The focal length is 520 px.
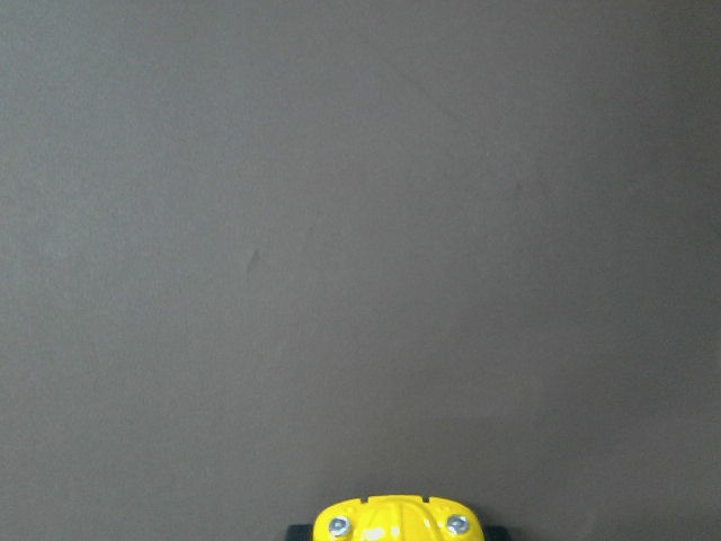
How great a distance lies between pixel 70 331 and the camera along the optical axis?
16.7cm

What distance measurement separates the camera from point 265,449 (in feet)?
0.530

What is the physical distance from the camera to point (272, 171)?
0.178m

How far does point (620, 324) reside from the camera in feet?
0.560

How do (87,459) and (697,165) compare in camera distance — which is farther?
(697,165)

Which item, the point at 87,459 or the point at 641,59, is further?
the point at 641,59

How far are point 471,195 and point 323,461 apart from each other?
0.099m

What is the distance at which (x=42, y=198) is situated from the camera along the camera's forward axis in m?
0.175

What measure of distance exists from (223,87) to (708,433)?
0.197 meters

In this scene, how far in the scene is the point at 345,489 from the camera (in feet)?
0.524

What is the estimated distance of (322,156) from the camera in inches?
7.06

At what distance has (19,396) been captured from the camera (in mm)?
163

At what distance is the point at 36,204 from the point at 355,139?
10.9cm

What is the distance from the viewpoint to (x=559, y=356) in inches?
6.63

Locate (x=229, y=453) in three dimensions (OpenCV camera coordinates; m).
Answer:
(-0.040, 0.055, 0.161)

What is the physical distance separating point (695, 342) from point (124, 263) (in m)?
0.188

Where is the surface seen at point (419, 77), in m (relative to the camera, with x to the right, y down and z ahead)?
(0.021, -0.069, 0.185)

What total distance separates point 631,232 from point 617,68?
0.200 feet

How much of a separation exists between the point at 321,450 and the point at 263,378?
2.9cm

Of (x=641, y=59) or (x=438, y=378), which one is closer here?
(x=438, y=378)

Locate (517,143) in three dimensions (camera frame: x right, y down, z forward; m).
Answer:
(0.054, -0.045, 0.182)
